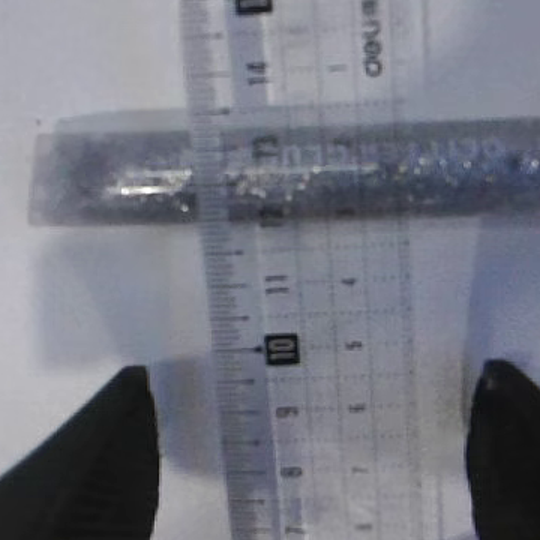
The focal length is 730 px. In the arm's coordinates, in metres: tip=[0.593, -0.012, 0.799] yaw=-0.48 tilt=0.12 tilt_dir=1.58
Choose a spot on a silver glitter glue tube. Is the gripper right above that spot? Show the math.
Silver glitter glue tube: pixel (374, 168)
Where the gripper would land: (309, 383)
Offset right in the image ≈ 0.010 m
Offset up in the image ≈ 0.038 m
Image right, in the arm's axes = (cos(yaw), sin(yaw)) = (cos(-0.48), sin(-0.48)) = (0.887, -0.462)
Image up, in the arm's axes = (-sin(yaw), cos(yaw)) = (0.462, 0.887)
Move = offset right × image right + offset up × image up = 0.010 × (0.887, -0.462) + 0.038 × (0.462, 0.887) = (0.026, 0.029) m
New position = tip + move = (0.593, -0.012) + (0.026, 0.029) = (0.619, 0.017) m
Length of the move = √(0.026² + 0.029²) = 0.039 m
Lined up (within 0.02 m)? 0.039 ≥ 0.02, so no
